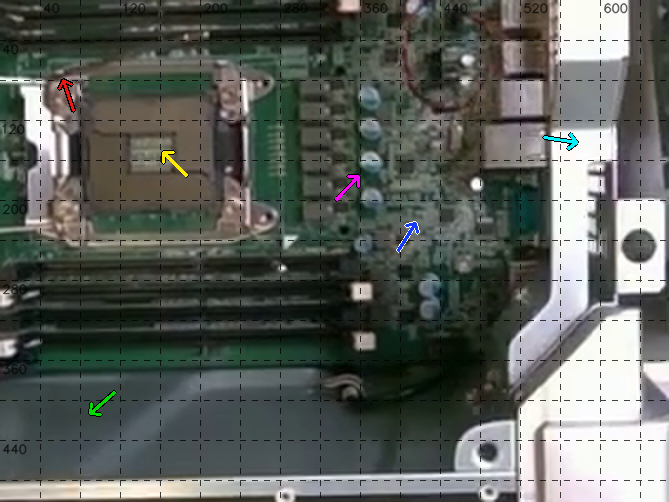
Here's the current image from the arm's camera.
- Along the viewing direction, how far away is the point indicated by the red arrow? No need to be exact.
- roughly 0.36 m
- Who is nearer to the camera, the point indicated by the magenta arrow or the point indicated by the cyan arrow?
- the point indicated by the cyan arrow
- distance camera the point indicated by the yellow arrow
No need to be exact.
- roughly 0.36 m
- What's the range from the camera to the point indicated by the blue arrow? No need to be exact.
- roughly 0.36 m
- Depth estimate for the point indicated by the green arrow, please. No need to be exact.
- roughly 0.32 m
